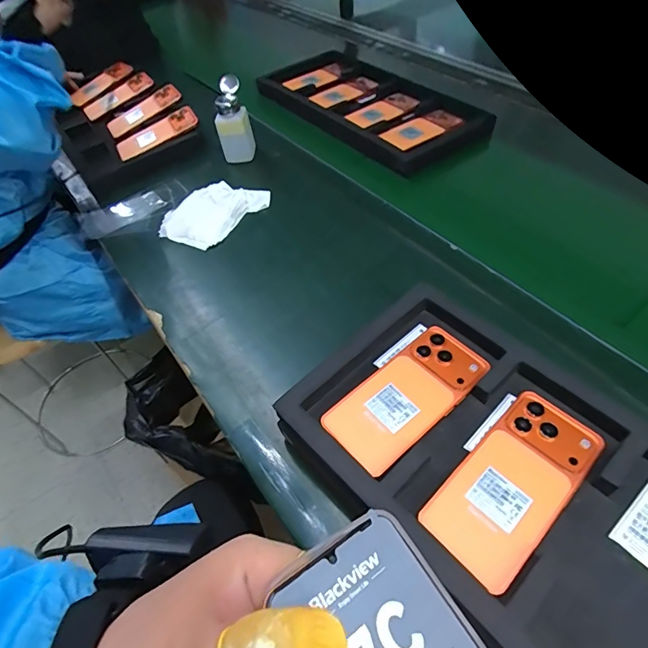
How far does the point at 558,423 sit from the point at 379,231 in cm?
37.4

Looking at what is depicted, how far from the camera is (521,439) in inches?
14.60

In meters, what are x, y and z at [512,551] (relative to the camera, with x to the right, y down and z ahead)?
(0.141, 0.170, 0.318)

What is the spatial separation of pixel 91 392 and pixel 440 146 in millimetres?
1281

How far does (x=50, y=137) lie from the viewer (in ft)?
2.246

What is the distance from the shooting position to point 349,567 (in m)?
0.198

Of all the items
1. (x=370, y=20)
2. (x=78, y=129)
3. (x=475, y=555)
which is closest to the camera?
(x=475, y=555)

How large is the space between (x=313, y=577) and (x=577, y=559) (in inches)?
9.32

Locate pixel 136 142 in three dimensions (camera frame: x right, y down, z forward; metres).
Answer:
(-0.359, -0.348, 0.814)

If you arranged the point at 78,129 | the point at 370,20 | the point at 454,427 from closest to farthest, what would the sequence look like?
the point at 454,427 → the point at 78,129 → the point at 370,20

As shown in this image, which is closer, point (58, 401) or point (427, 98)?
point (427, 98)

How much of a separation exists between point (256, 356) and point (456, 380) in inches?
9.55

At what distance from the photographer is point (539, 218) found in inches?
31.69

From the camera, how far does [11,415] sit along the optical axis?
1333 mm

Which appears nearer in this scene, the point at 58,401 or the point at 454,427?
the point at 454,427

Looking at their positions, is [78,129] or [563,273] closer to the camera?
[563,273]

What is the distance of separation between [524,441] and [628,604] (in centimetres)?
12.6

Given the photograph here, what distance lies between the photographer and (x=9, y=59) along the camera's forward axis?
61.1cm

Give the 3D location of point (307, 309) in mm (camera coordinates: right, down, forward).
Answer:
(-22, -19, 564)

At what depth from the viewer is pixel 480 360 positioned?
420 mm

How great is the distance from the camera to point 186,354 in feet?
1.740

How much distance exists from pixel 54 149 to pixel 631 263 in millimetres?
986

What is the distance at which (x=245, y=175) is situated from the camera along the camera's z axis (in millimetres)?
811
